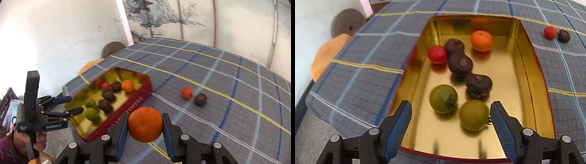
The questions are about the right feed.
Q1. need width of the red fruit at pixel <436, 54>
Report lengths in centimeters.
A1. 3.1 centimeters wide.

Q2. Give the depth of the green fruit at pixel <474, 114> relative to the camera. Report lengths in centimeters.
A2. Close to 15.1 centimeters.

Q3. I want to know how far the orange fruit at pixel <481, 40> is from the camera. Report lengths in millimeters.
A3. Depth: 239 millimeters.

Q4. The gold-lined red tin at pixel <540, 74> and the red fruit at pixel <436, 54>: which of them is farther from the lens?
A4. The more distant is the red fruit.

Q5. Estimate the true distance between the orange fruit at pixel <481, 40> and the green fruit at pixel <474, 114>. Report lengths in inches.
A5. I get 5.3 inches.

